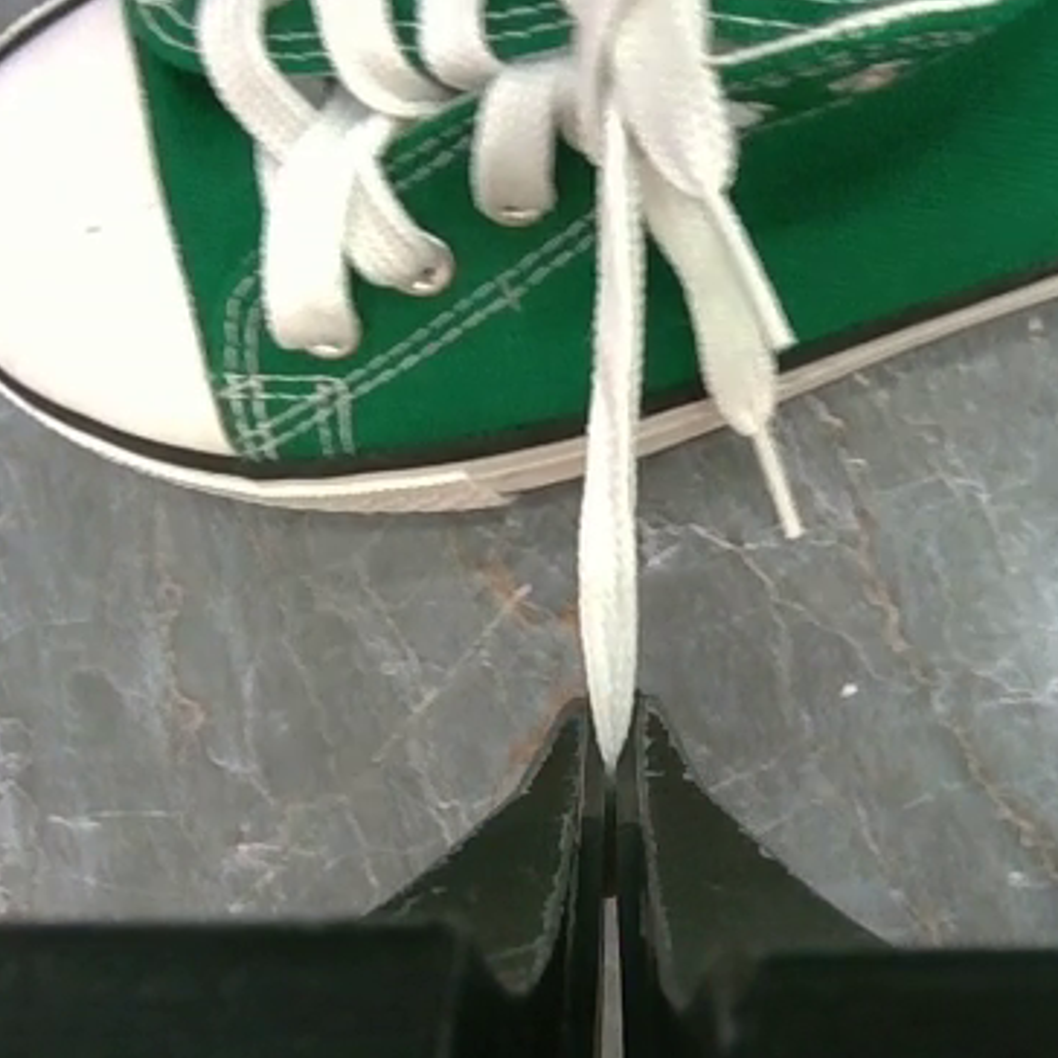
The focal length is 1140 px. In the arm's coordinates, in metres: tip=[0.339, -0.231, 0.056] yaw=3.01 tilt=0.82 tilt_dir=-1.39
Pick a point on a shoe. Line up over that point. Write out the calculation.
Shoe: at (268, 233)
Spot straight below the gripper: (705, 663)
Offset right in the picture: about -0.044 m
Offset up in the picture: about 0.064 m
Picture right, in the arm's axes = (cos(yaw), sin(yaw)) = (cos(3.01), sin(3.01)) = (-0.991, 0.131)
Picture up, in the arm's axes = (-sin(yaw), cos(yaw)) = (-0.131, -0.991)
Move = offset right * picture right + offset up * picture up = -0.044 * (-0.991, 0.131) + 0.064 * (-0.131, -0.991) = (0.035, -0.069) m
New position = tip + move = (0.339, -0.231) + (0.035, -0.069) = (0.374, -0.300) m
Distance to move = sqrt(0.035^2 + (-0.069)^2) = 0.077 m
Lined up already (within 0.02 m)? 0.077 >= 0.02, so no
